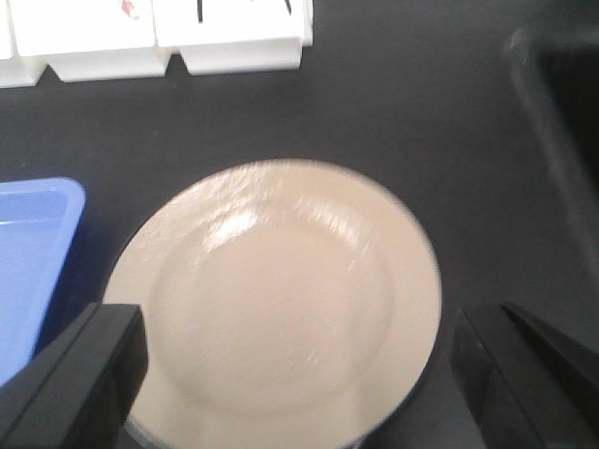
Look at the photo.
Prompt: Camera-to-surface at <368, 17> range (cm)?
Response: 58.7

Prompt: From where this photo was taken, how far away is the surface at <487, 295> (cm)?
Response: 35.2

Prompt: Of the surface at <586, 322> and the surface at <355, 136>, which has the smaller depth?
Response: surface at <586, 322>

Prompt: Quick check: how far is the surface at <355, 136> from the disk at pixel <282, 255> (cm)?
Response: 16.4

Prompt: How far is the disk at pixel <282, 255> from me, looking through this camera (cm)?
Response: 36.3

